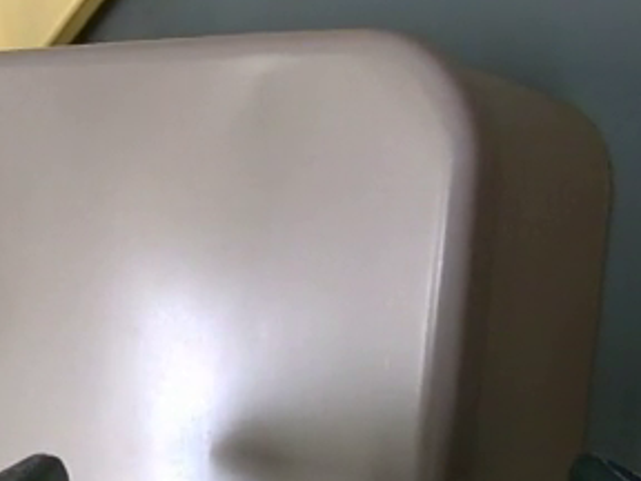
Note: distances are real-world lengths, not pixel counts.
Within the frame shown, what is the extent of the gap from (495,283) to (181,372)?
0.205ft

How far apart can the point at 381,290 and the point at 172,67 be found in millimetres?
63

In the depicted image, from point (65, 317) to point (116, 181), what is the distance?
0.103ft

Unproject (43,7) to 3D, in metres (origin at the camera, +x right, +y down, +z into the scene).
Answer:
(-0.101, -0.084, 0.334)

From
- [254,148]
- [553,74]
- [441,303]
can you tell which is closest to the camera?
[441,303]

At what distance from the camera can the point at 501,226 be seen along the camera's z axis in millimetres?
141

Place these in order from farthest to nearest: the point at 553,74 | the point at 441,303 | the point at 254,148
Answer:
1. the point at 553,74
2. the point at 254,148
3. the point at 441,303

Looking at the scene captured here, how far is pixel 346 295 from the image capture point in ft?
0.472

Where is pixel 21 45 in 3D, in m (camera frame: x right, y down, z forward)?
(-0.113, -0.073, 0.344)

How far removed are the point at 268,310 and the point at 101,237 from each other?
0.046m

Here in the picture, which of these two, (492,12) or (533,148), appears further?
(492,12)

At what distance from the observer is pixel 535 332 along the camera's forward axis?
0.154 m

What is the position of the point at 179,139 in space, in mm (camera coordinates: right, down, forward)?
(-26, -19, 168)

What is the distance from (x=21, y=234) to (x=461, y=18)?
4.37 inches

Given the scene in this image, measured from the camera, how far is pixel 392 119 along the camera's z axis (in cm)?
14.2

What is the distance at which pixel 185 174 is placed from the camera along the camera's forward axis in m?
0.167

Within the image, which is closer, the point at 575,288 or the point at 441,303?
the point at 441,303

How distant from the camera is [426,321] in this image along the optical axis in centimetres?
13.5

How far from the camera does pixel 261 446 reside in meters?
0.152

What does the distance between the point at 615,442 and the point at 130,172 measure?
112 millimetres

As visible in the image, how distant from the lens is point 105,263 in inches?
7.01

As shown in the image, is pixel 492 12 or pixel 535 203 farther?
pixel 492 12

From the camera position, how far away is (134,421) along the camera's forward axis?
17.2 cm
